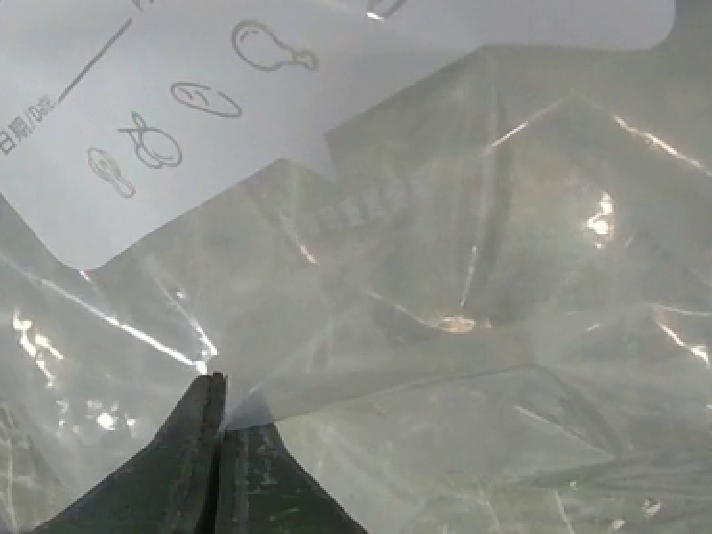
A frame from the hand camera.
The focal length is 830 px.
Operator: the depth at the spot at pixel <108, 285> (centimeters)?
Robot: The camera is 28.0cm from the spot at pixel <108, 285>.
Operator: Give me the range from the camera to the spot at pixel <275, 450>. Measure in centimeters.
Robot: About 10.6cm.
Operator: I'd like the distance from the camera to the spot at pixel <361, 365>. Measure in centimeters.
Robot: Maybe 24.9cm.
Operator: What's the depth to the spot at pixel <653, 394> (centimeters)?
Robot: About 21.5cm.
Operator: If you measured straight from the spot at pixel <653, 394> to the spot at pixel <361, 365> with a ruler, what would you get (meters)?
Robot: Around 0.080m.
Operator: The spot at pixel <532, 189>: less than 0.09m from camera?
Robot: No
